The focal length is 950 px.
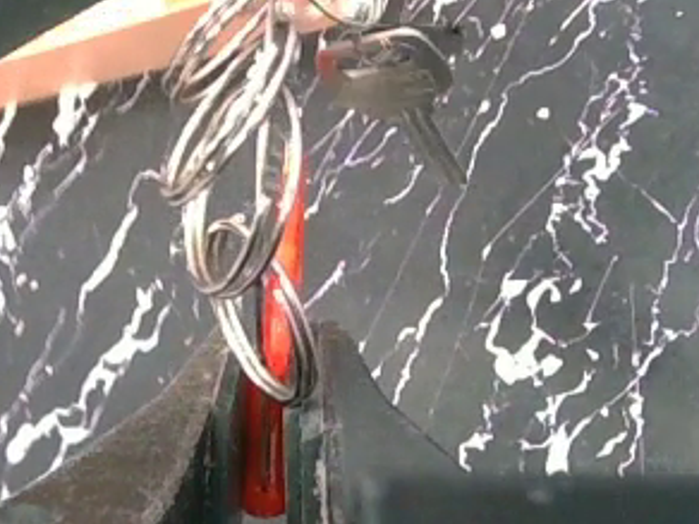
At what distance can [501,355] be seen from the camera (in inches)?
13.80

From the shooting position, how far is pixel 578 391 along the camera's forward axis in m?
0.331

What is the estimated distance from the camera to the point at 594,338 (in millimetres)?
335

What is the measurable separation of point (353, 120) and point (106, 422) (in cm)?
18.0

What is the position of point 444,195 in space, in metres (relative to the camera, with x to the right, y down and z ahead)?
(0.039, -0.028, 0.387)

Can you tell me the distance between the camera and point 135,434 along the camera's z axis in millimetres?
95

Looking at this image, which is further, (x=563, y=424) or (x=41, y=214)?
(x=41, y=214)

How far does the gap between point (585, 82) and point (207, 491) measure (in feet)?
1.030

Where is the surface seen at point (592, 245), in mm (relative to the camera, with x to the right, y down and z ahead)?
(89, -6, 348)

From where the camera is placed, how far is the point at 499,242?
0.367 meters

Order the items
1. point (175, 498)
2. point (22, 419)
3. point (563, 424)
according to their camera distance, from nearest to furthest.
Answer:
point (175, 498), point (563, 424), point (22, 419)

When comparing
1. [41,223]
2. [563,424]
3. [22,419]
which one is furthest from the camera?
[41,223]

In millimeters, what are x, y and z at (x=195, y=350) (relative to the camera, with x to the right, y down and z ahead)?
(-70, 40, 424)

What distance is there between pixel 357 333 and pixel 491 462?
79mm

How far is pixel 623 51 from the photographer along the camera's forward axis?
369mm

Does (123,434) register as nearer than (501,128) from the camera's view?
Yes

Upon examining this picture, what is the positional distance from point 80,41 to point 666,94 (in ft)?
0.976

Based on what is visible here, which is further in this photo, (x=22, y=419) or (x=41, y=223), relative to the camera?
(x=41, y=223)

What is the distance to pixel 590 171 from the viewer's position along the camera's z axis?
14.11 inches

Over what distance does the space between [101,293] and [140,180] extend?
6.1cm

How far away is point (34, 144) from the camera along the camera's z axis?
1.766ft

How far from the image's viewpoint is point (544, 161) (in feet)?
1.212

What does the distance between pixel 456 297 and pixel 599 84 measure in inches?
3.96
